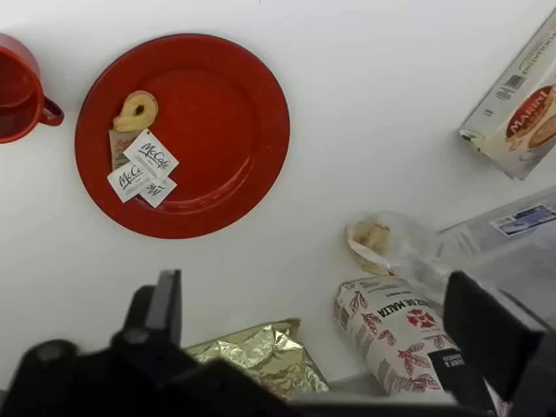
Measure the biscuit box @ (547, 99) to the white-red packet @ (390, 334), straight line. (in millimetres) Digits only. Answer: 337
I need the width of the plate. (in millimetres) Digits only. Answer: 249
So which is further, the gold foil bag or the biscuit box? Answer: gold foil bag
